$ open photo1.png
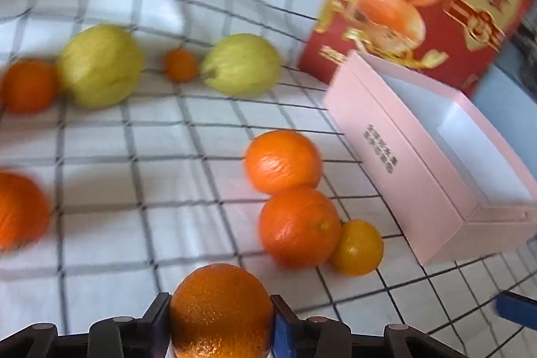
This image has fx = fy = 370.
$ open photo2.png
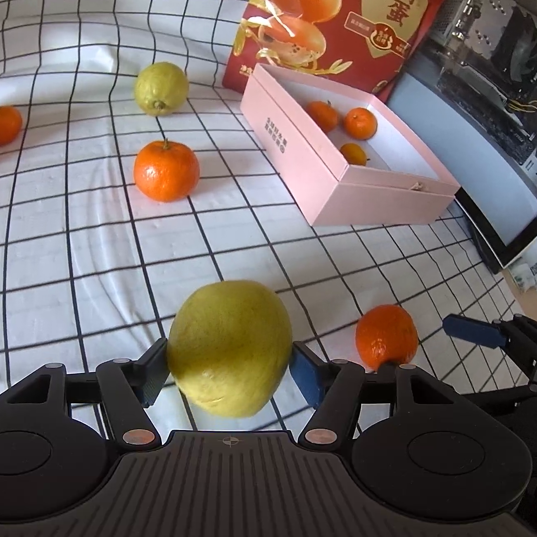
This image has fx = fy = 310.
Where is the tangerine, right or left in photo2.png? Left
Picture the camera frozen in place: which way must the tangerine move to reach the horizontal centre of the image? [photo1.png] Right
